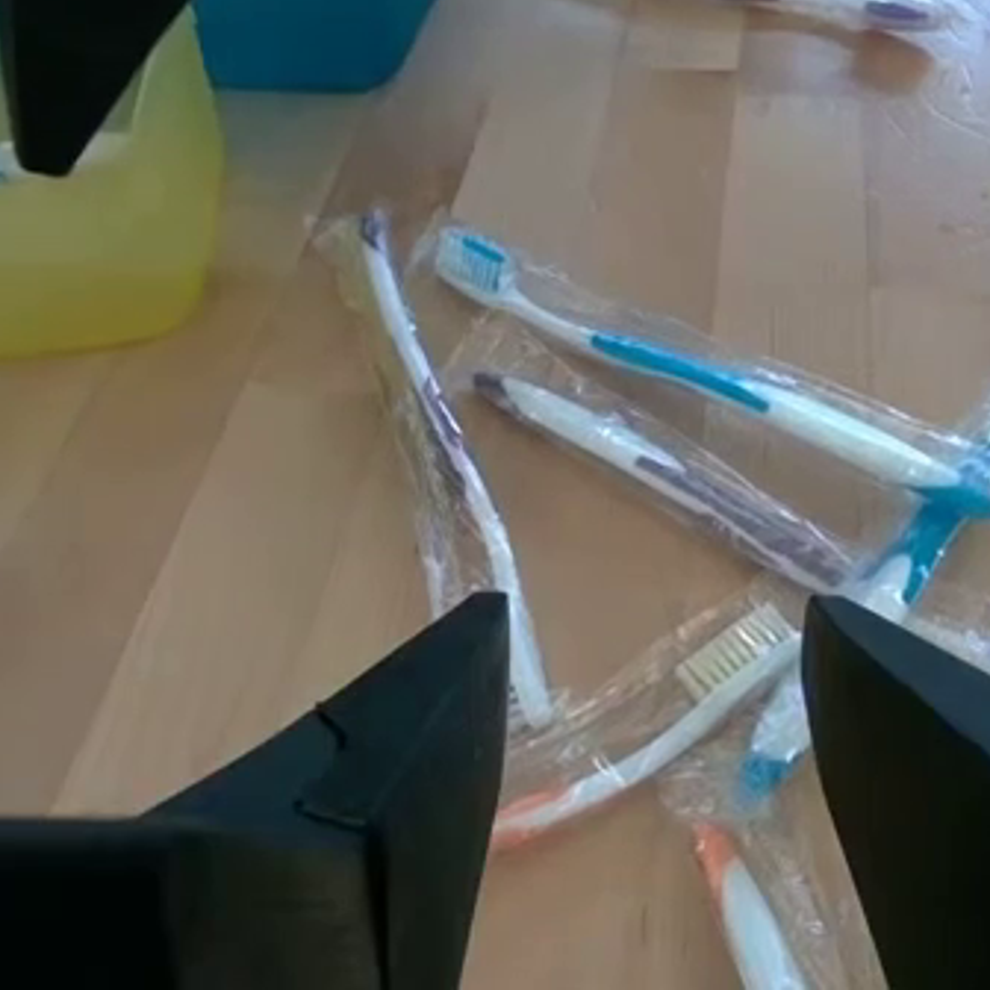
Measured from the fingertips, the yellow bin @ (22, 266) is 25.0 cm away.
